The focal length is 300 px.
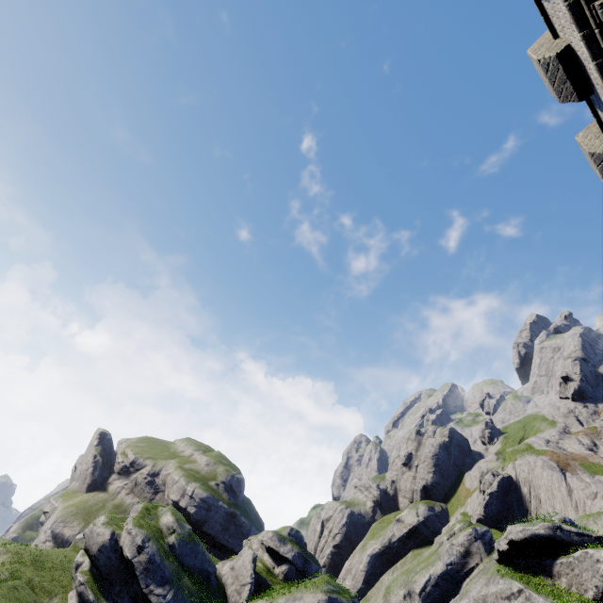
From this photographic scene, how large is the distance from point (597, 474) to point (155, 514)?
6622 cm

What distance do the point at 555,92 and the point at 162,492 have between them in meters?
70.5

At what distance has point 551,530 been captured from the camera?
30.4m

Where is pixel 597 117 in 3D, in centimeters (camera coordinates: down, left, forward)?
(-487, -783, 796)

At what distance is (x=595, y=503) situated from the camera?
43.6 m

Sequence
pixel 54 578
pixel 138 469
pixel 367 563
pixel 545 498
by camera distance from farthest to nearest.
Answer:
1. pixel 138 469
2. pixel 367 563
3. pixel 545 498
4. pixel 54 578

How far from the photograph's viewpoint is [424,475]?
69000mm

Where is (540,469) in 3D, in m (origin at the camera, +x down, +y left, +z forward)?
(29.32, -41.64, 52.56)

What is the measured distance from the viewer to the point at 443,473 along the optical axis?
230 ft

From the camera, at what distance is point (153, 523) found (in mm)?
31797

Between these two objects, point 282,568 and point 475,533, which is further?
point 475,533

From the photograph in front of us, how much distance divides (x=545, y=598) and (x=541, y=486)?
106ft

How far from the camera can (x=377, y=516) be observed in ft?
221

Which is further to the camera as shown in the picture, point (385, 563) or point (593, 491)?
point (385, 563)

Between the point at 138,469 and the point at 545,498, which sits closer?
the point at 545,498

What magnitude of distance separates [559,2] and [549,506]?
6713cm

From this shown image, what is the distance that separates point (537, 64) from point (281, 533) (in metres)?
48.6

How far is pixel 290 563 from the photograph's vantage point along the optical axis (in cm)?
3588

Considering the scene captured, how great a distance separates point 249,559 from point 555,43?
44.9 metres

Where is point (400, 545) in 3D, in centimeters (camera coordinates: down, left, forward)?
(4612, -1882, 5709)

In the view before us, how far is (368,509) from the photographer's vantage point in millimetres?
68375

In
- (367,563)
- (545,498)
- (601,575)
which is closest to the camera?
(601,575)

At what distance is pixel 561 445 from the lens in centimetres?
6094
